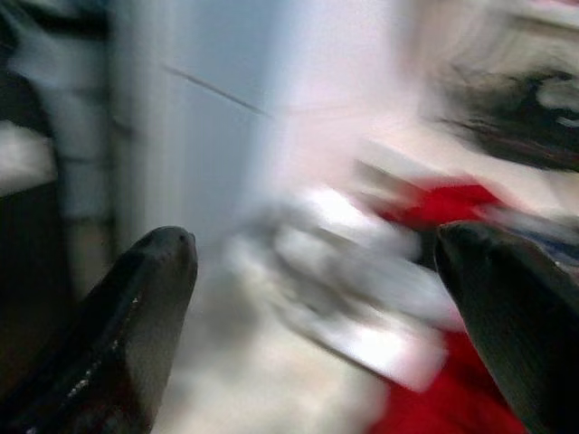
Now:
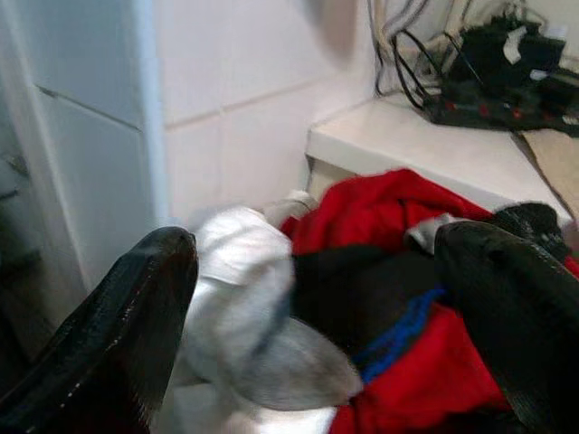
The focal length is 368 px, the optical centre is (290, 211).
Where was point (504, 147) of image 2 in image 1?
[533, 180]
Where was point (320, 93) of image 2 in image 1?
[380, 110]
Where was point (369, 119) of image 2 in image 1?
[414, 139]
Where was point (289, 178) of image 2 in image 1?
[342, 180]
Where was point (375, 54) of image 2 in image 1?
[428, 83]
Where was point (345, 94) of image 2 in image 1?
[398, 114]
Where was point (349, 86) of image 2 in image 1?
[403, 108]
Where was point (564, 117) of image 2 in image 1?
out of view
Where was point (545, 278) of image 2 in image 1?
on the gripper
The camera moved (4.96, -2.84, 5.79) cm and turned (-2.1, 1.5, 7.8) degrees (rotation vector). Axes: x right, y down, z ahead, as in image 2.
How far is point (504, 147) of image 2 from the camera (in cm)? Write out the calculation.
Same point in image 1: (533, 180)
Lens distortion: small
With the camera's turn undone = (533, 180) rotated by (2.1, -1.5, -7.8) degrees = (513, 135)
Shift in y = 135 - 147 = -12 px
Pixels from centre = 135 - 211 = -76 px
Depth = (focal length * move down - pixels from centre * move ahead) / shift = (368 * (-2.84) - (-76) * 5.79) / (-12) = (-1045.12 - (-440.04)) / (-12) = -605.08 / (-12) = 50.4 cm
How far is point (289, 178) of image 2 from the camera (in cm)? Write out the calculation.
Same point in image 1: (342, 180)
Lens distortion: small
With the camera's turn undone = (342, 180) rotated by (2.1, -1.5, -7.8) degrees = (327, 160)
Shift in x = 327 - 289 = 38 px
Pixels from centre = 327 - 290 = 37 px
Depth = (focal length * move right - pixels from centre * move ahead) / shift = (368 * 4.96 - 37 * 5.79) / 38 = (1825.28 - 214.23) / 38 = 1611.05 / 38 = 42.4 cm
